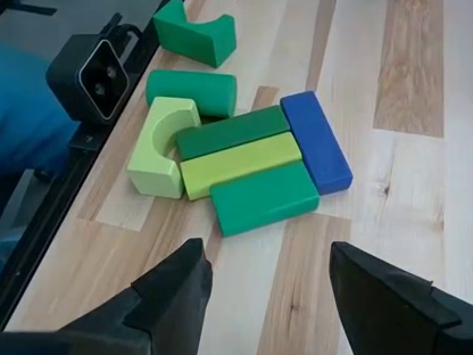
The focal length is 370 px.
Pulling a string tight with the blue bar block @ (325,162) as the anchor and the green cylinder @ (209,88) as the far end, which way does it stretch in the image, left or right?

left

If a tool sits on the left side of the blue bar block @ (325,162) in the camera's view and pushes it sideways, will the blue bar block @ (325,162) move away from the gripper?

yes

